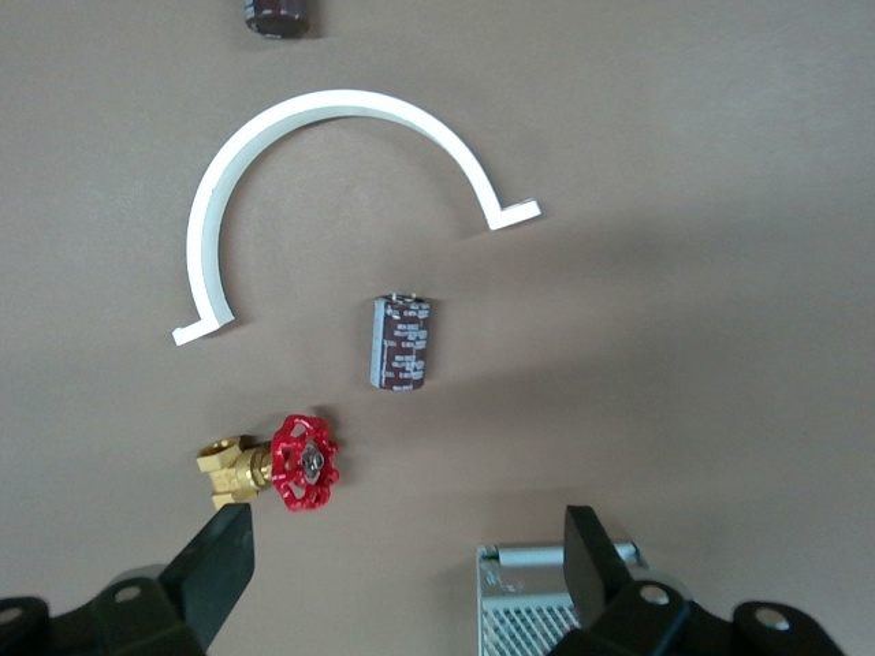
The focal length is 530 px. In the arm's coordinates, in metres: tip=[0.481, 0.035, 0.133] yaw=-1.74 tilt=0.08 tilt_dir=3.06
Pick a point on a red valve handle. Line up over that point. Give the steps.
Red valve handle: at (305, 474)
Where the gripper would land: (422, 400)
Gap right in the picture ≈ -0.061 m
Gap up in the picture ≈ -0.029 m
Picture right, in the arm's axes = (cos(yaw), sin(yaw)) = (cos(-1.74), sin(-1.74)) = (-0.168, -0.986)
Picture up, in the arm's axes = (-sin(yaw), cos(yaw)) = (0.986, -0.168)
Move = gap right × picture right + gap up × picture up = -0.061 × (-0.168, -0.986) + (-0.029) × (0.986, -0.168) = (-0.018, 0.065) m
Target = tip + move = (0.481, 0.035) + (-0.018, 0.065) = (0.463, 0.100) m
Length of the move = √((-0.018)² + 0.065²) = 0.067 m
Lined up before moving (within 0.02 m)? 0.067 ≥ 0.02, so no
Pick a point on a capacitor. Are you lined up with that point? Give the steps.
Capacitor: at (399, 347)
Where the gripper would land: (422, 400)
Gap right in the picture ≈ -0.009 m
Gap up in the picture ≈ 0.037 m
Picture right, in the arm's axes = (cos(yaw), sin(yaw)) = (cos(-1.74), sin(-1.74)) = (-0.168, -0.986)
Picture up, in the arm's axes = (-sin(yaw), cos(yaw)) = (0.986, -0.168)
Move = gap right × picture right + gap up × picture up = -0.009 × (-0.168, -0.986) + 0.037 × (0.986, -0.168) = (0.038, 0.003) m
Target = tip + move = (0.481, 0.035) + (0.038, 0.003) = (0.519, 0.038) m
Length of the move = √(0.038² + 0.003²) = 0.038 m
Lined up (within 0.02 m)? 0.038 ≥ 0.02, so no
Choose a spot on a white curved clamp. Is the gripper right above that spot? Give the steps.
White curved clamp: at (320, 105)
Where the gripper would land: (422, 400)
Gap right in the picture ≈ -0.043 m
Gap up in the picture ≈ 0.154 m
Picture right, in the arm's axes = (cos(yaw), sin(yaw)) = (cos(-1.74), sin(-1.74)) = (-0.168, -0.986)
Picture up, in the arm's axes = (-sin(yaw), cos(yaw)) = (0.986, -0.168)
Move = gap right × picture right + gap up × picture up = -0.043 × (-0.168, -0.986) + 0.154 × (0.986, -0.168) = (0.159, 0.017) m
Target = tip + move = (0.481, 0.035) + (0.159, 0.017) = (0.640, 0.052) m
Length of the move = √(0.159² + 0.017²) = 0.160 m
Lined up (within 0.02 m)? 0.160 ≥ 0.02, so no
